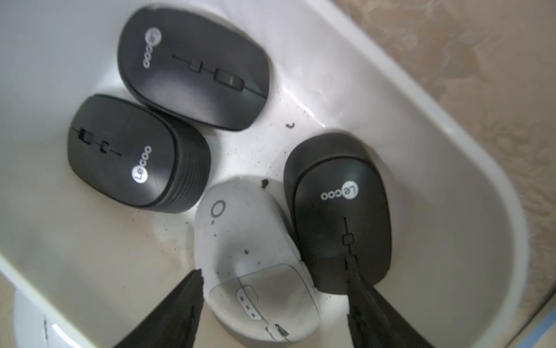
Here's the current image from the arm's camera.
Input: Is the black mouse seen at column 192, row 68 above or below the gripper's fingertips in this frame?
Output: above
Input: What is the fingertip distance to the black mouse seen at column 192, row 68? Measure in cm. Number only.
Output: 11.9
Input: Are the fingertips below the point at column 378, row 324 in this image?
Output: no
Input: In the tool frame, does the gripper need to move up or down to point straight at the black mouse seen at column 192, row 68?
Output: up
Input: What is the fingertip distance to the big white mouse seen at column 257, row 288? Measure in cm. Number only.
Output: 1.4
